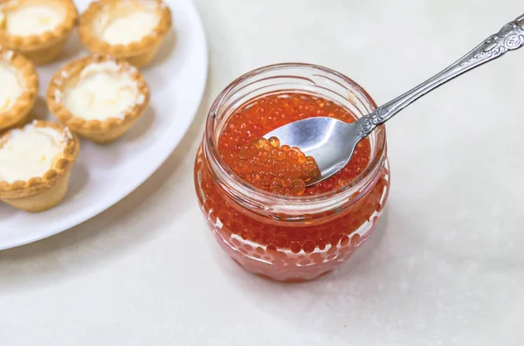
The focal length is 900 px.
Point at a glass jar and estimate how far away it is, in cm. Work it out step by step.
Position in the image: (289, 217)
Edges: (287, 64), (291, 280)
Size in the image = sqrt((291 - 287)**2 + (280 - 64)**2) = 216 px
True size ~ 8.2 cm
Distance = focal length * true size / size in the image = 900 * 8.2 / 216 = 34.2 cm
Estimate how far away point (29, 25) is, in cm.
43.5
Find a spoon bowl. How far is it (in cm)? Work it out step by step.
Position in the image: (320, 141)
Edges: (271, 131), (353, 151)
Size in the image = sqrt((353 - 271)**2 + (151 - 131)**2) = 84 px
True size ~ 3.3 cm
Distance = focal length * true size / size in the image = 900 * 3.3 / 84 = 35.4 cm
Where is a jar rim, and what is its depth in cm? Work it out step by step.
Position in the image: (279, 199)
Edges: (204, 147), (384, 157)
Size in the image = sqrt((384 - 204)**2 + (157 - 147)**2) = 180 px
True size ~ 6.5 cm
Distance = focal length * true size / size in the image = 900 * 6.5 / 180 = 32.5 cm
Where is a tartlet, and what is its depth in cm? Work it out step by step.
Position in the image: (98, 97)
Edges: (46, 95), (148, 99)
Size in the image = sqrt((148 - 46)**2 + (99 - 95)**2) = 102 px
True size ~ 4.6 cm
Distance = focal length * true size / size in the image = 900 * 4.6 / 102 = 40.6 cm
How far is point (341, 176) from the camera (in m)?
0.348
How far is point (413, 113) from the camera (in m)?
0.427
